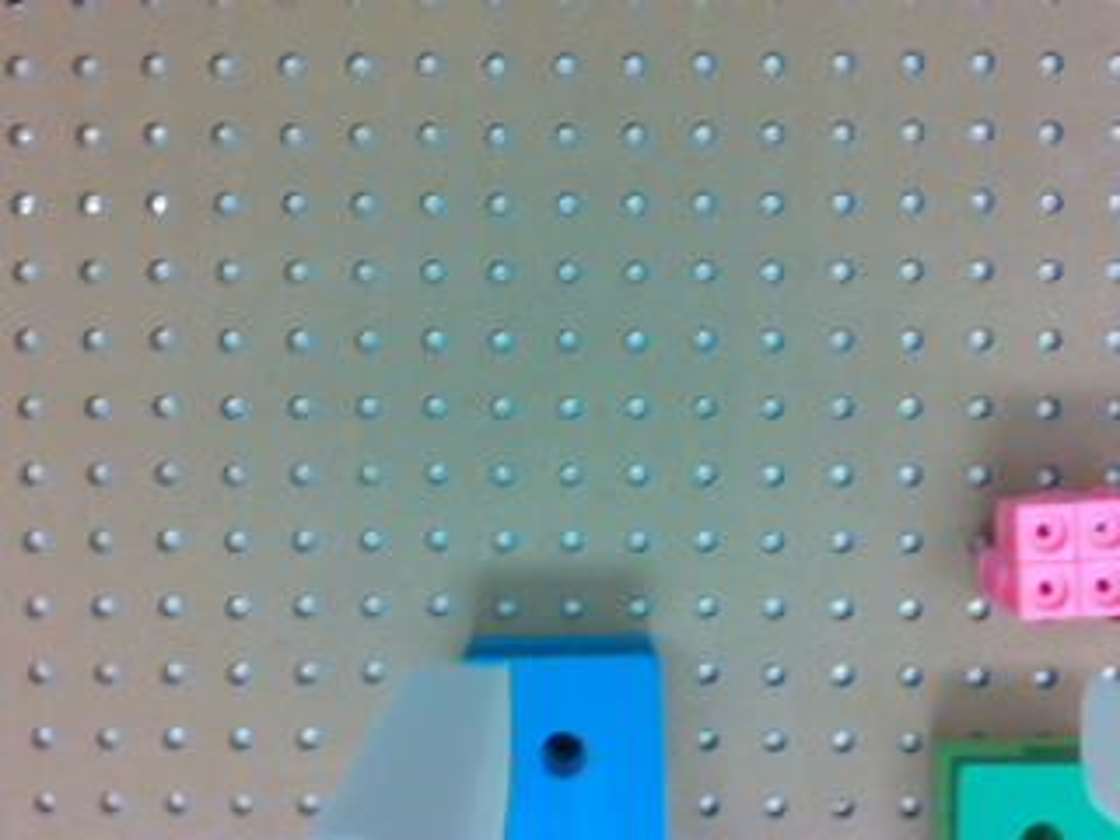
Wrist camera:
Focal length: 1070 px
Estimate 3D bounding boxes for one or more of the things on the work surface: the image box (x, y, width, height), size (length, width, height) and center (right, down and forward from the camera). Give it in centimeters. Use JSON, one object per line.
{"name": "pink toy brick", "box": [976, 546, 106, 74], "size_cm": [2.1, 1.9, 3.8], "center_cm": [16.2, 5.6, 37.8]}
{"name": "pink toy brick", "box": [998, 490, 84, 74], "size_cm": [2.7, 2.1, 3.8], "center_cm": [16.4, 3.6, 37.7]}

